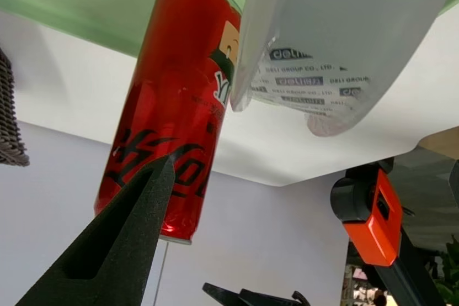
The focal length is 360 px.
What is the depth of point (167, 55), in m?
0.193
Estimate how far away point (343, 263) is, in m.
0.865
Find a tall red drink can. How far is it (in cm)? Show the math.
Position in the image: (182, 76)
Edge pixels: (127, 96), (221, 122)
Span in pixels = sqrt((221 - 127)^2 + (122 - 96)^2) = 98 px
Physical span ≈ 5.2 cm
Distance from the camera = focal length * physical span / span in pixels = 360 * 5.2 / 98 = 19.1 cm
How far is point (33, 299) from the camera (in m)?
0.067
